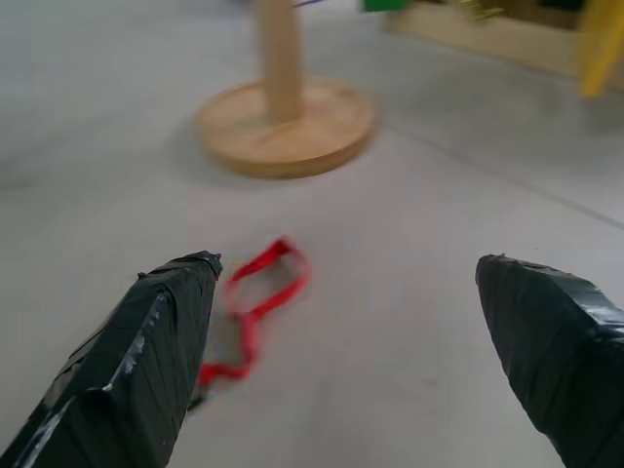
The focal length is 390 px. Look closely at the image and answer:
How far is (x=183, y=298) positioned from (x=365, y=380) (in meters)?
0.081

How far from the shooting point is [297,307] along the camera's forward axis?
6.75 inches

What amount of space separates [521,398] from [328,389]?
7.1 cm

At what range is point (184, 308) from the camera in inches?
3.00

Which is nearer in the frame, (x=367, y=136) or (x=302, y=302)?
(x=302, y=302)

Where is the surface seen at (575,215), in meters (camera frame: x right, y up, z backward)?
(0.147, 0.010, -0.209)

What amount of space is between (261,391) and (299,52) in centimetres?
20.6

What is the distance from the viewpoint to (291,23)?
0.234 meters

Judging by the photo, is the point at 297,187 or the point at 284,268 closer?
the point at 284,268

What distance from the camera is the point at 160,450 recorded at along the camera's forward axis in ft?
0.210

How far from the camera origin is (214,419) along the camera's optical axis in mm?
132

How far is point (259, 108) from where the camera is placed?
0.936 feet

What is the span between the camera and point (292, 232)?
206 millimetres

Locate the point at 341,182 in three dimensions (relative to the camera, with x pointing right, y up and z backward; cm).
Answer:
(2.1, 3.1, -23.7)

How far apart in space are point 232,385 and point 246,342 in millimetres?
18

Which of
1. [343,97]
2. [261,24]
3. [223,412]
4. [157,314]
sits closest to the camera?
[157,314]

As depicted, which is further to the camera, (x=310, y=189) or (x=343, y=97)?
(x=343, y=97)

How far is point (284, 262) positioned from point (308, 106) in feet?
0.475

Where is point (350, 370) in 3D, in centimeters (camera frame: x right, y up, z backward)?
(1.6, -5.0, -14.1)

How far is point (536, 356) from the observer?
7.3 cm

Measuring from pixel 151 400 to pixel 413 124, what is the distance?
265 millimetres

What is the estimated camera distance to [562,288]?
0.071 metres

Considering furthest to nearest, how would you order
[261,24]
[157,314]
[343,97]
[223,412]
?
[343,97] → [261,24] → [223,412] → [157,314]
